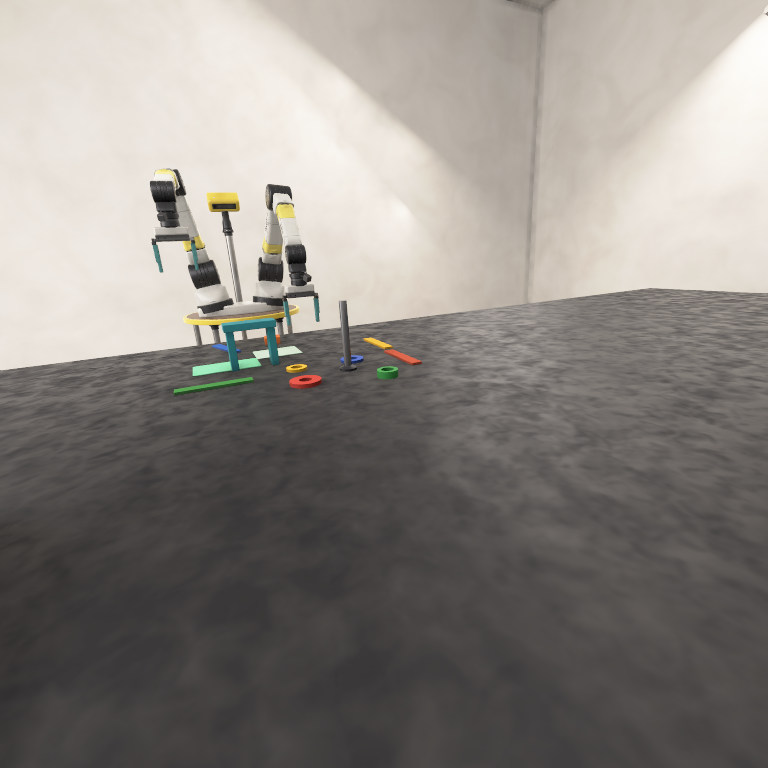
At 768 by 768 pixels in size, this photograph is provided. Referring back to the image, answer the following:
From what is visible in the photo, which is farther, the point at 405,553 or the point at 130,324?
the point at 130,324

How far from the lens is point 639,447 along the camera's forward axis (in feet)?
1.882

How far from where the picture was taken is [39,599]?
36.6cm

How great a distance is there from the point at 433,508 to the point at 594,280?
365.6 centimetres

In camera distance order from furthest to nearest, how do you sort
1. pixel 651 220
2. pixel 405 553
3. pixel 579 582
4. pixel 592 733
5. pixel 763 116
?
pixel 651 220 > pixel 763 116 > pixel 405 553 > pixel 579 582 > pixel 592 733

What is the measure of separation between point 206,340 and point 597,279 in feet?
10.726

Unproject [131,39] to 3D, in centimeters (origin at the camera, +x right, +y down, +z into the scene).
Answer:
(-153.7, -209.7, 243.6)

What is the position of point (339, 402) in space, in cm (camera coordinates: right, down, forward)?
(-9.2, 3.8, 82.3)

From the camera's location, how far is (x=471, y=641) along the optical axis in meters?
0.303

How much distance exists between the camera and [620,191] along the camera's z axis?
10.313 ft

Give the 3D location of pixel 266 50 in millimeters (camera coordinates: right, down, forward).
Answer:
(-802, -2277, 2733)

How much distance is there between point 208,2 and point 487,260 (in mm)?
2803

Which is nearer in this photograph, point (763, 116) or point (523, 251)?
point (763, 116)

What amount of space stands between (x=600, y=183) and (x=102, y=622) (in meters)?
4.014

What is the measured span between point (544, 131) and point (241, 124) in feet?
8.782

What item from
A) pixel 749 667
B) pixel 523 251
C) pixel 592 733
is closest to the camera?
pixel 592 733

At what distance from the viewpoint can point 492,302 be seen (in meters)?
4.058

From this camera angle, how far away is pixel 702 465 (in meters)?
0.519

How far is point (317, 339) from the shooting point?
1.489 metres

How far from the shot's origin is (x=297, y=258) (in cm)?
156.3

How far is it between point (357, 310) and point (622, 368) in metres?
2.731

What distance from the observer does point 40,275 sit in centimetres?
254.1

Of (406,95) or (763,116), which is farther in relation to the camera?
(406,95)
